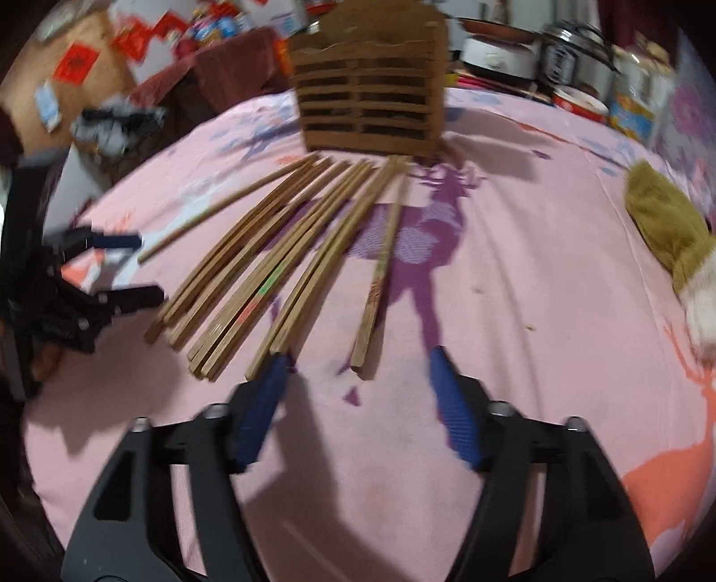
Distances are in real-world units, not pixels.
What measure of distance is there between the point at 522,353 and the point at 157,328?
0.683 ft

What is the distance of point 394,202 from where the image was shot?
0.626 feet

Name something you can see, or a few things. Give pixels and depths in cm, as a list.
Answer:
- holder (369, 96): 20.4 cm

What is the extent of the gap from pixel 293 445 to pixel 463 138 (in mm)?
315

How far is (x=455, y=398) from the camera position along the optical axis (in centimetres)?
8.4

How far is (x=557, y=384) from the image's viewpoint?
9.8 centimetres

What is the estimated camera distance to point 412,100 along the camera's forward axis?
0.19 metres

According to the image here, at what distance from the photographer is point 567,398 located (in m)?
0.09

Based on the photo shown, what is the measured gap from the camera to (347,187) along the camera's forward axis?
0.680 feet

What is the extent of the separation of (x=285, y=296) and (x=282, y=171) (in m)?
0.15

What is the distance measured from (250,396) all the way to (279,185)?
186 mm

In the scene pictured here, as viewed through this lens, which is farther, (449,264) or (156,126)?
(156,126)

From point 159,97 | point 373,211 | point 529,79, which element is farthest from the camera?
point 159,97

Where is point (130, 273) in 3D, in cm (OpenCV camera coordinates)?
(-19.8, -1.1, 17.9)

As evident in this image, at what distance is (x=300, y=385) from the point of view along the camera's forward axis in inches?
4.59

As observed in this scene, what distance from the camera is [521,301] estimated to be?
12.7cm

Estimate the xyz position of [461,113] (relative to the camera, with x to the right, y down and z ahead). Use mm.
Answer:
(142, -240, 307)

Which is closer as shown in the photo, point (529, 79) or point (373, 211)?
point (373, 211)
